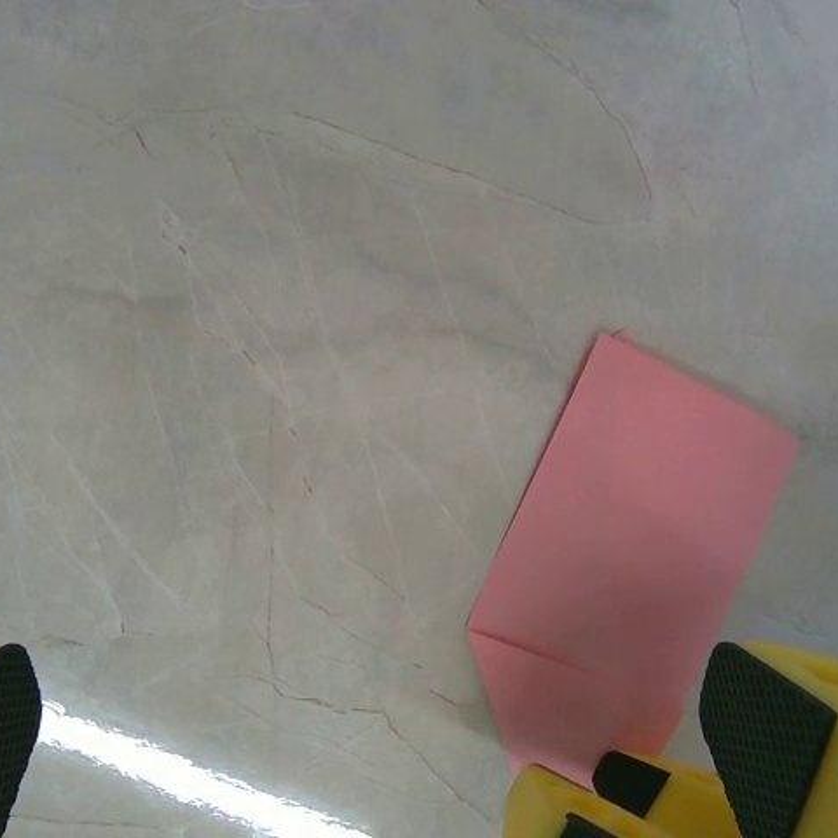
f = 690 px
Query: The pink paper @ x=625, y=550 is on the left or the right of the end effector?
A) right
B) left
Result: A
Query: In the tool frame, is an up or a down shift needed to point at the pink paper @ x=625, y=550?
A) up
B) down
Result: B
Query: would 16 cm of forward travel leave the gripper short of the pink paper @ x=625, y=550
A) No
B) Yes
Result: A
